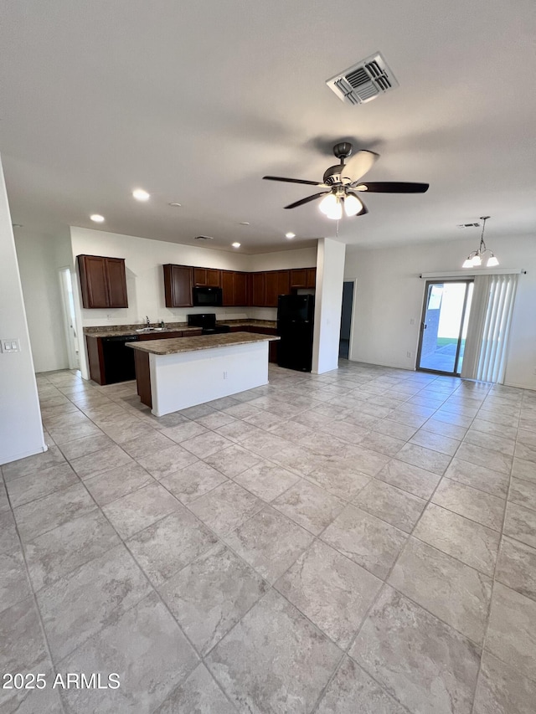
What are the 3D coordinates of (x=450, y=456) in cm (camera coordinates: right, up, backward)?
(186, -102, -291)

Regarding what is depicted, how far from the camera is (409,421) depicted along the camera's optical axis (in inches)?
147

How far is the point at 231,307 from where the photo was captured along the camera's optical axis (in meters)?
7.54

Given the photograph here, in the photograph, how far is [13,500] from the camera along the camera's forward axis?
2.20m

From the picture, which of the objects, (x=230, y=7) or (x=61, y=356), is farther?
(x=61, y=356)

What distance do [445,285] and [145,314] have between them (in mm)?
6217

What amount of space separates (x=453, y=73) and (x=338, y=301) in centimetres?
475

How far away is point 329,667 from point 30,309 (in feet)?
22.2

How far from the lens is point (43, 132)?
6.69ft

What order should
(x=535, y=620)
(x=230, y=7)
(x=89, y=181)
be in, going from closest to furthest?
(x=230, y=7) < (x=535, y=620) < (x=89, y=181)

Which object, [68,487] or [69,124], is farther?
[68,487]

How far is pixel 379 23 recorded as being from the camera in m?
1.22

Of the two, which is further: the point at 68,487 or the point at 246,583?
the point at 68,487

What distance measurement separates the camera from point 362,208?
95.3 inches

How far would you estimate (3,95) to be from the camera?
1648 millimetres

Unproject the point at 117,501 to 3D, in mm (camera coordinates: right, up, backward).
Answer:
(-1155, -1114, -2191)

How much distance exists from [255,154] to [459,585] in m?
3.23

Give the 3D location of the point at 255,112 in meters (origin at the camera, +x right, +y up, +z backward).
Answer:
(-0.08, 1.56, -1.82)

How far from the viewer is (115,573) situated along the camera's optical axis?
1.62m

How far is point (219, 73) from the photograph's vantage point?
4.96ft

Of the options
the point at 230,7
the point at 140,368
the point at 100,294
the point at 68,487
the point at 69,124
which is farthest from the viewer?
the point at 100,294

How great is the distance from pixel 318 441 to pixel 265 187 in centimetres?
279

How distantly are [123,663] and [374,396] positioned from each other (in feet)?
14.0
